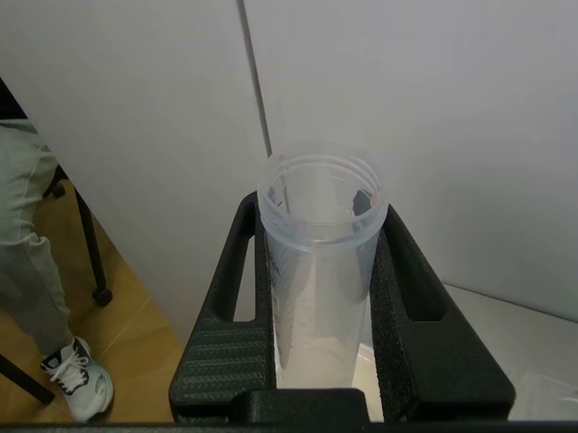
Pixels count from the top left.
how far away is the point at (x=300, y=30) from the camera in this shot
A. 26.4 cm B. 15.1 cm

A. 26.4 cm

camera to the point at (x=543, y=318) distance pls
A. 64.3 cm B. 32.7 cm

B. 32.7 cm

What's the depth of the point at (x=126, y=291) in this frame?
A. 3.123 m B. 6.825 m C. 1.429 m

C. 1.429 m

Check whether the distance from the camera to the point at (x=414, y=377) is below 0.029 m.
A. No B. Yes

A. No

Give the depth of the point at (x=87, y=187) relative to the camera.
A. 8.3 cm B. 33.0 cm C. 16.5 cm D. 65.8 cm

D. 65.8 cm

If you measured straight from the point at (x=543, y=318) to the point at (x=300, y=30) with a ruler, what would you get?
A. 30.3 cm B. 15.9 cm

A. 30.3 cm

